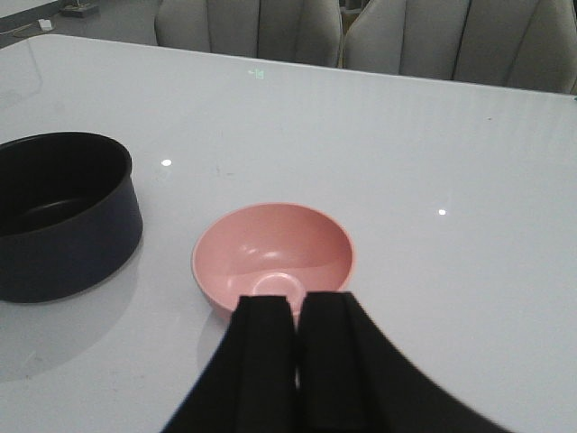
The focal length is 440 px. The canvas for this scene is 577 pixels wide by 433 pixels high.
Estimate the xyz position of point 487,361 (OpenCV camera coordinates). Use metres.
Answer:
(0.156, 0.121, 0.348)

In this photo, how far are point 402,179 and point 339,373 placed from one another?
0.49 metres

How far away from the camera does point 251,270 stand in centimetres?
41.0

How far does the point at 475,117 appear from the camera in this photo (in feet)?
2.23

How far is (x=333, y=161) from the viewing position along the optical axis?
1.927 feet

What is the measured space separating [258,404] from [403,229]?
422 mm

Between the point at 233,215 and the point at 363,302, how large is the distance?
0.459 ft

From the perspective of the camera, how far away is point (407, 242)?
1.503 feet

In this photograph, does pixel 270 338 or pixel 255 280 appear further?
pixel 255 280

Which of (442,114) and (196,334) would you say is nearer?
(196,334)

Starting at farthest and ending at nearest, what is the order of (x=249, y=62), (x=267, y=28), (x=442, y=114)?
(x=267, y=28) → (x=249, y=62) → (x=442, y=114)

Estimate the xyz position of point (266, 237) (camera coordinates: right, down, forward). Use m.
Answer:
(-0.019, 0.030, 0.419)

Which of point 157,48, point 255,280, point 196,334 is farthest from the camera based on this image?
point 157,48

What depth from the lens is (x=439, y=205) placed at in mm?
508

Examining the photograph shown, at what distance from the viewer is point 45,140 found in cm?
46.8

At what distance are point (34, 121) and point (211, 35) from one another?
2.054 ft

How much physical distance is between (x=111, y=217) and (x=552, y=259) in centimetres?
41.7

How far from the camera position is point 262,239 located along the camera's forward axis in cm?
41.8

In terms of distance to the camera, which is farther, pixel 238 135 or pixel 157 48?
pixel 157 48

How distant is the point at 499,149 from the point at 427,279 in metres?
0.28

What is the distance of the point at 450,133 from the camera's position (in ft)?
2.11

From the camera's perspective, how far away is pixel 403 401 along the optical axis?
7.1cm

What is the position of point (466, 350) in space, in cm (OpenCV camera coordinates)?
(14.3, 11.5, 35.5)
